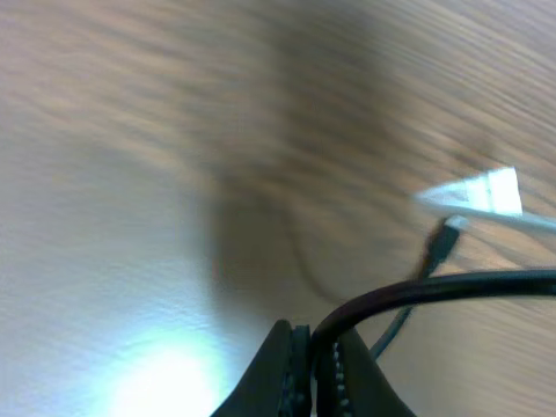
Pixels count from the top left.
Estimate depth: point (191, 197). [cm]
It's roughly 18.0 centimetres from the lens.
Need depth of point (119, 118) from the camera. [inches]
Point (119, 118) sits about 7.1 inches away.
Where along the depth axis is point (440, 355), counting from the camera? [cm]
Estimated at 18.3 centimetres.
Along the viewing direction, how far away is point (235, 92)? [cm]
Estimated at 18.6 centimetres.
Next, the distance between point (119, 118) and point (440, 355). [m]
0.193 metres or so.
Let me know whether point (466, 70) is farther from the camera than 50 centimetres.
No
